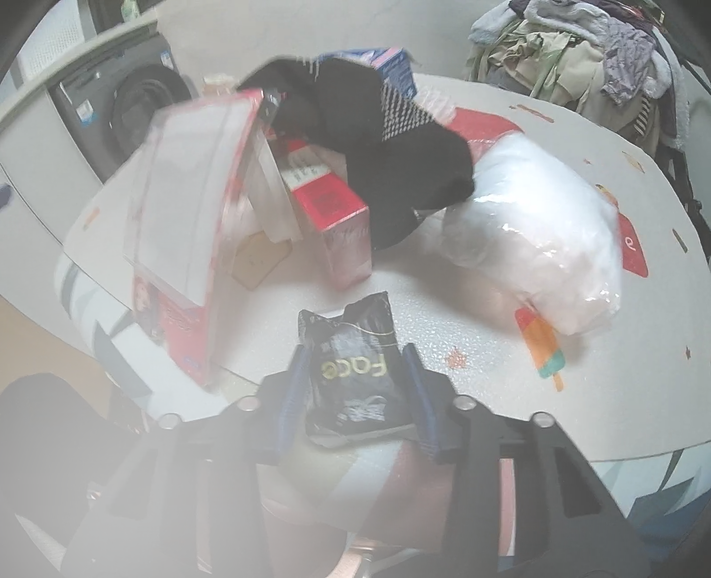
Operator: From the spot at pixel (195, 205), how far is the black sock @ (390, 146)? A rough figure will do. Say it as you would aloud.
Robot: four inches
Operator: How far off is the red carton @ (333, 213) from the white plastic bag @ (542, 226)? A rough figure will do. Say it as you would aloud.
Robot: four inches
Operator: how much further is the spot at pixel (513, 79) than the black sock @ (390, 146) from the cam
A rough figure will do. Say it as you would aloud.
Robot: fifteen inches
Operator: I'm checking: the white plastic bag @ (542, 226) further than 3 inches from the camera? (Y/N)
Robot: Y
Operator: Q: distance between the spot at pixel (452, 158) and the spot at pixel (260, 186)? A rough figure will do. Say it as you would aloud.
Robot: three inches
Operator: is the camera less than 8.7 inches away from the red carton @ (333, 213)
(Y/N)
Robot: Y
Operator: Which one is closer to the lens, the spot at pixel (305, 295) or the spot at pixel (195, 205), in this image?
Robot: the spot at pixel (195, 205)
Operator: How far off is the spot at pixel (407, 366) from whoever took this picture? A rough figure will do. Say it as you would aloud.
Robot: four inches
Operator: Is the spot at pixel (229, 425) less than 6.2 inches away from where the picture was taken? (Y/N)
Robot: Y
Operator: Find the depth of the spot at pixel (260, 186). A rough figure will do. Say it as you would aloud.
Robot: four inches
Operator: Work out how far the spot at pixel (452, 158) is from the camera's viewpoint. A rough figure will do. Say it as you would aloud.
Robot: four inches
